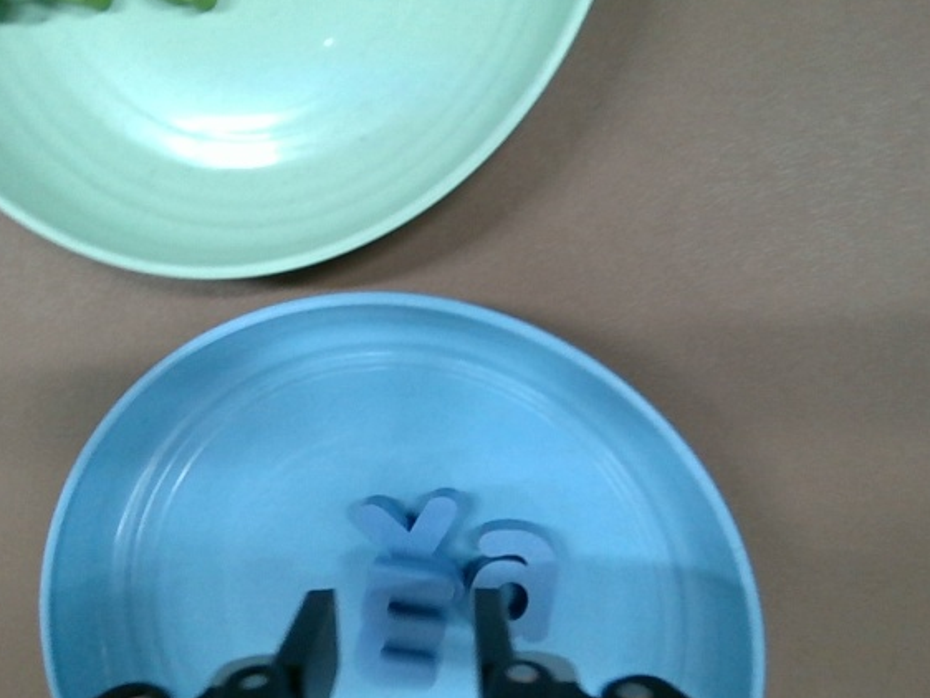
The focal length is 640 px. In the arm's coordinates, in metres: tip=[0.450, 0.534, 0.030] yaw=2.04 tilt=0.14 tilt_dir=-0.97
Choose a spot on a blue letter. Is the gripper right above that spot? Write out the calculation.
Blue letter: pixel (409, 611)
Spot straight below the gripper: (418, 583)
Gap right in the picture ≈ -0.004 m
Gap up in the picture ≈ -0.009 m
Picture right, in the arm's axes = (cos(yaw), sin(yaw)) = (cos(2.04), sin(2.04)) = (-0.452, 0.892)
Picture up, in the arm's axes = (-sin(yaw), cos(yaw)) = (-0.892, -0.452)
Move = gap right * picture right + gap up * picture up = -0.004 * (-0.452, 0.892) + (-0.009) * (-0.892, -0.452) = (0.010, 0.000) m
Target = tip + move = (0.450, 0.534) + (0.010, 0.000) = (0.460, 0.534) m
Distance to move = sqrt(0.010^2 + 0.000^2) = 0.010 m
Lined up (within 0.02 m)? 0.010 < 0.02, so yes
